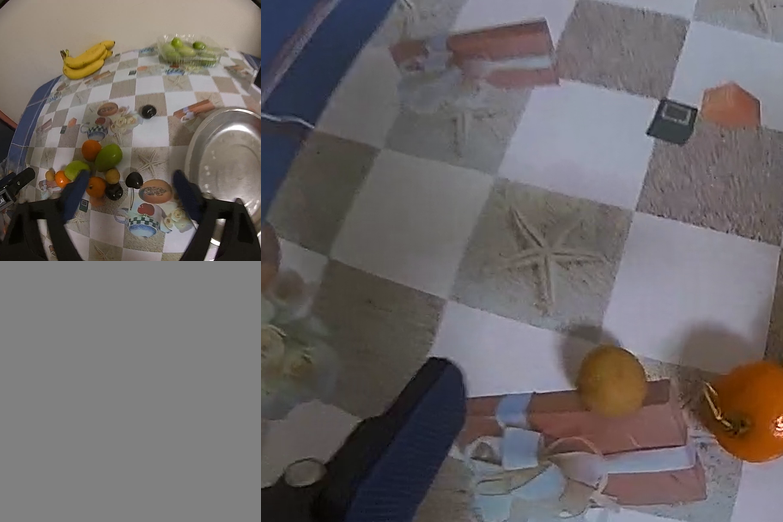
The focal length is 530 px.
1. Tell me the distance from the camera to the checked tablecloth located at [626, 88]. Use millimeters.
249
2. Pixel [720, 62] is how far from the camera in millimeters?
247
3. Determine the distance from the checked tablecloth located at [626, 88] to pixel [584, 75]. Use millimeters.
24
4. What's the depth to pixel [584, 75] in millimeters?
256
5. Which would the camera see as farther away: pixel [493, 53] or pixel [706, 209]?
pixel [493, 53]
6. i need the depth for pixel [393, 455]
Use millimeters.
88
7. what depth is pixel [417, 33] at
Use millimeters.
288
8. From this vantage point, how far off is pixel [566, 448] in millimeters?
195
